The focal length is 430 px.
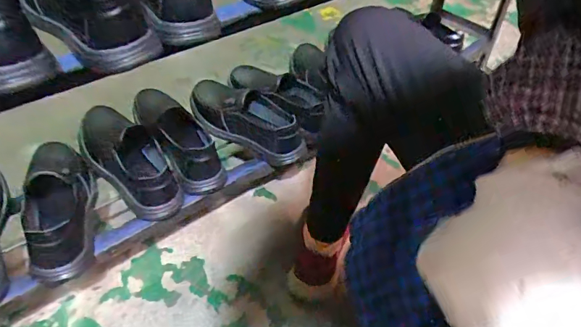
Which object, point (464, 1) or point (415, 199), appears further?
point (464, 1)

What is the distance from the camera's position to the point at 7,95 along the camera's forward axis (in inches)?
18.39

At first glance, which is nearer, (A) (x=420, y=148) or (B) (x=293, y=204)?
(A) (x=420, y=148)

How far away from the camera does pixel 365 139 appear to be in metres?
0.641

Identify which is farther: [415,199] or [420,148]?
[420,148]

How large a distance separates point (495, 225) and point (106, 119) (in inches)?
29.74

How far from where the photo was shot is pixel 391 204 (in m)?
0.450

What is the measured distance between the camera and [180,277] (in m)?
0.779

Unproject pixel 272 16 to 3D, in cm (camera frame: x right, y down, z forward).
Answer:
(-2.7, -22.8, 67.0)

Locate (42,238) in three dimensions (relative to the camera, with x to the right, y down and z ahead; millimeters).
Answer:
(-354, 107, 617)

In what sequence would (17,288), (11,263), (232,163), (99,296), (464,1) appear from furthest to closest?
(464,1)
(232,163)
(11,263)
(99,296)
(17,288)

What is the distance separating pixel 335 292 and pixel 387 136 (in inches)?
11.36

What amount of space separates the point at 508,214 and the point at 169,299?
65.9 centimetres

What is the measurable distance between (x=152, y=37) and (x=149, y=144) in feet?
0.980

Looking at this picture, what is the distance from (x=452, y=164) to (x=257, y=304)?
1.536 ft

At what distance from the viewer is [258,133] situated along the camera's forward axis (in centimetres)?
87.2

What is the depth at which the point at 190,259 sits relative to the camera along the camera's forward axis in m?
0.805

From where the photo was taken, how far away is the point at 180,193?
767mm

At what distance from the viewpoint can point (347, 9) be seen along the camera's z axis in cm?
159.5

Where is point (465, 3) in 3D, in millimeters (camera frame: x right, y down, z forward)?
(680, -618, 1663)

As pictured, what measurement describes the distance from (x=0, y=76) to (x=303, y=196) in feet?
2.028

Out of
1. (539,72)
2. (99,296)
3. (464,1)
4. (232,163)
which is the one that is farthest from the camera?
(464,1)

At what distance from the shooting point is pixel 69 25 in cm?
51.5
